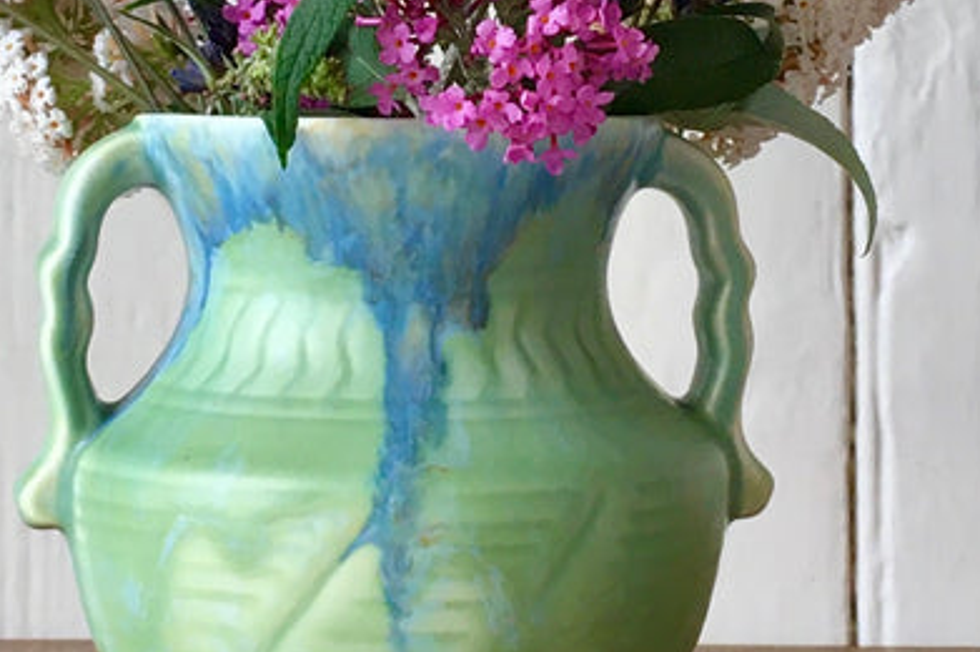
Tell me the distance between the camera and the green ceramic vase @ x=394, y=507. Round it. about 86 cm
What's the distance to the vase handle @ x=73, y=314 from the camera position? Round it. about 91 cm
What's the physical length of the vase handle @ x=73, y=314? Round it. about 9 cm
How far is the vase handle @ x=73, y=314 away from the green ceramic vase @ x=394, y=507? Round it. about 10 cm
